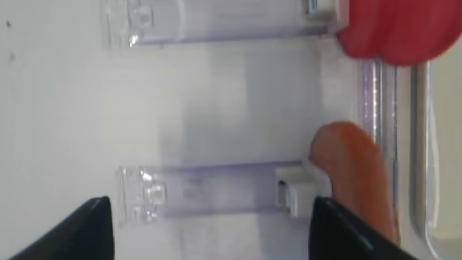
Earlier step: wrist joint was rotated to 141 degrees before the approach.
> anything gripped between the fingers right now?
Nothing clearly held
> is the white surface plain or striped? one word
Plain
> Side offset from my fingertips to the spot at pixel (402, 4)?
Right by 3.5 inches.
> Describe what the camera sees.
A blurry close-up of a white surface with two clear plastic strips, a red piece and an orange piece at their right ends, and dark gripper fingers at the bottom edge.
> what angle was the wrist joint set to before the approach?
The wrist joint was set to 141 degrees.
